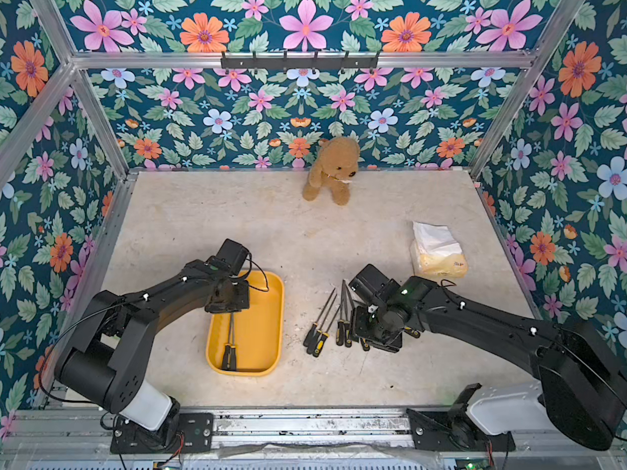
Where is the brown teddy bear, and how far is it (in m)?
(335, 167), 1.018 m
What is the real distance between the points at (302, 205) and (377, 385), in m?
0.535
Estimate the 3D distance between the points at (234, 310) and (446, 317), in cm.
44.8
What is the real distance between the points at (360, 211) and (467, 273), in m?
0.332
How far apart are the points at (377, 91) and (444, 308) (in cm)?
68.5
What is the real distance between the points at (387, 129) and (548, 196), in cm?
46.0
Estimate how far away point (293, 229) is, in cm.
108.8
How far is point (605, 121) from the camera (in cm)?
77.7
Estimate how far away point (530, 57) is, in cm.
93.8
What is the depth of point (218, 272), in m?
0.683
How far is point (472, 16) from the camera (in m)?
0.881
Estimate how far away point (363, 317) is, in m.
0.770
